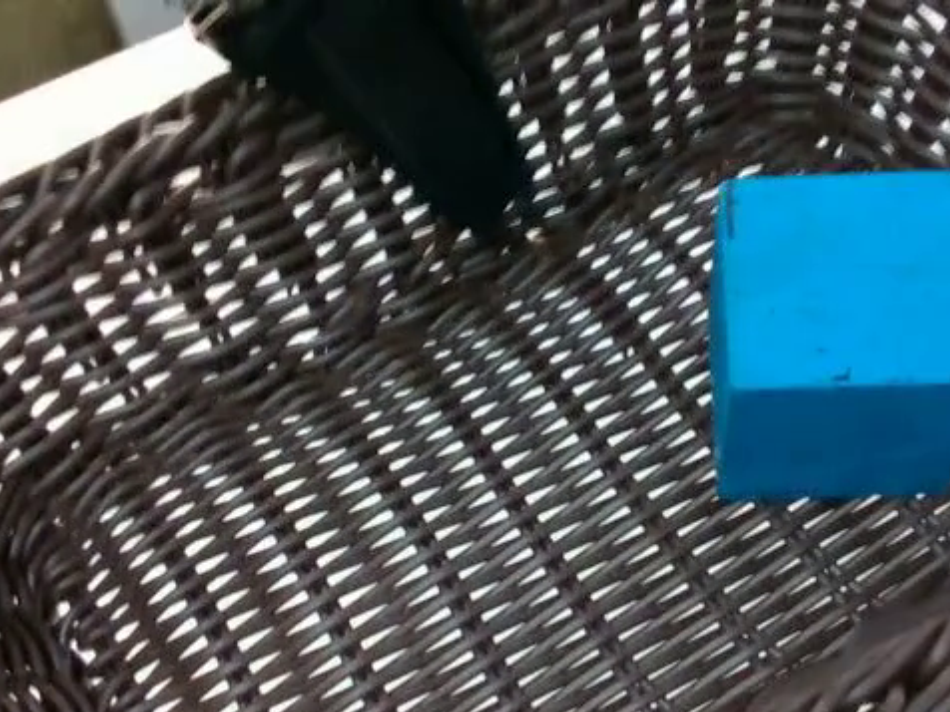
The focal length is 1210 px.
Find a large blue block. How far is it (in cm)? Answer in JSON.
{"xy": [853, 330], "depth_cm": 21.0}
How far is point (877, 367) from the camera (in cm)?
20.7
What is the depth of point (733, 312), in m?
0.216
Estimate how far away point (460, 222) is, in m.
0.292
